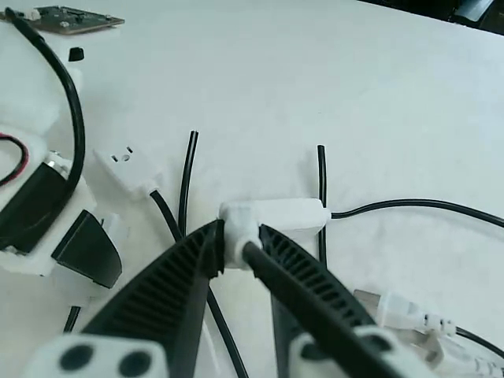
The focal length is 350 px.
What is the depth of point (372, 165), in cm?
28.0
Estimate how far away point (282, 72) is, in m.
0.34
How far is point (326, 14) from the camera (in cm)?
40.8
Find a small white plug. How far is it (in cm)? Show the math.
Position in the image: (392, 311)
Edges: (402, 329), (406, 299)
Size in the image = sqrt((406 - 402)^2 + (329 - 299)^2) = 30 px
True size ≈ 1.8 cm
Distance from the camera = focal length * true size / size in the image = 350 * 1.8 / 30 = 21.0 cm
